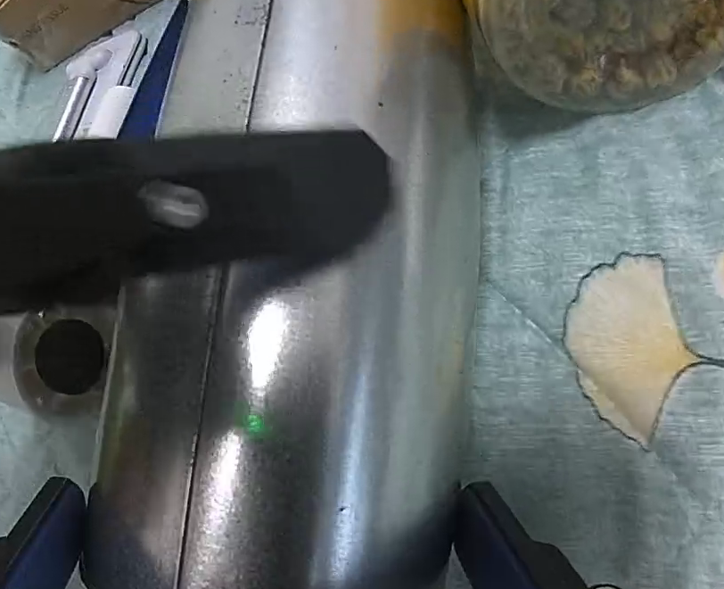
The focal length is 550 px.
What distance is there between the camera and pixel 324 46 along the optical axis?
0.097m

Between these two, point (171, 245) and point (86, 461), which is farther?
point (86, 461)

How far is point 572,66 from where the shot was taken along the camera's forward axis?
0.405 ft

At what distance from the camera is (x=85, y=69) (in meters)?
0.283

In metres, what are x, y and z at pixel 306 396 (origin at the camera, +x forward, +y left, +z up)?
(0.086, 0.009, -0.016)

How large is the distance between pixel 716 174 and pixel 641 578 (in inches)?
4.04

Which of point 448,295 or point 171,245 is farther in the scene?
point 448,295

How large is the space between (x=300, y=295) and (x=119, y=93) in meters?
0.244

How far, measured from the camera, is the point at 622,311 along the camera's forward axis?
0.128 meters

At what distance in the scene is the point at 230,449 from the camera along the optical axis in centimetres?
8.3

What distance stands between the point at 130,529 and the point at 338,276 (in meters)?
0.057

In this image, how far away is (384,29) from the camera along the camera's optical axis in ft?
0.332

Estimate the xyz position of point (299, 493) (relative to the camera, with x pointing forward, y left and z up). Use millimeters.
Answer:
(83, 9, -32)

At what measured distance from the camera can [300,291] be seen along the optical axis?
0.088 metres

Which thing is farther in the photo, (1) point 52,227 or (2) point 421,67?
(2) point 421,67

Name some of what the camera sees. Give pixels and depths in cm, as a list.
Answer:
- can (291, 341): 8.7 cm

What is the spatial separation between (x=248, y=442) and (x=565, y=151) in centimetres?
11.9

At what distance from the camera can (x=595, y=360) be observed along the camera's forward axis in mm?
129
